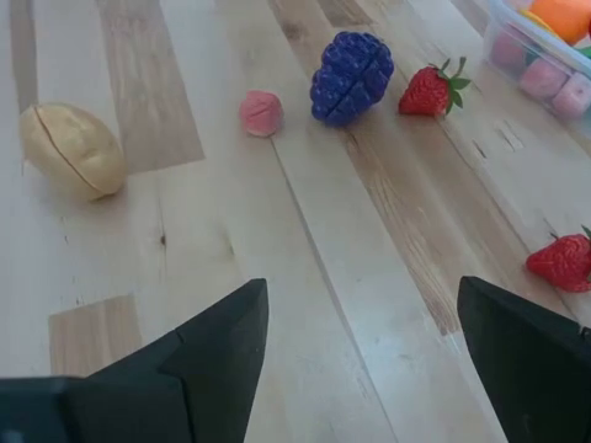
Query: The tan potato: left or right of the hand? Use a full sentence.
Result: To line up with the tan potato, the gripper must shift left.
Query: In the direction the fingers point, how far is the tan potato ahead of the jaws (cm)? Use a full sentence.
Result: The approach-axis offset between the TCP and the tan potato is 10.0 cm.
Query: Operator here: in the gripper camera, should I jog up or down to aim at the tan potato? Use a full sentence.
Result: Pointing the TCP at the tan potato means moving it in the image up.
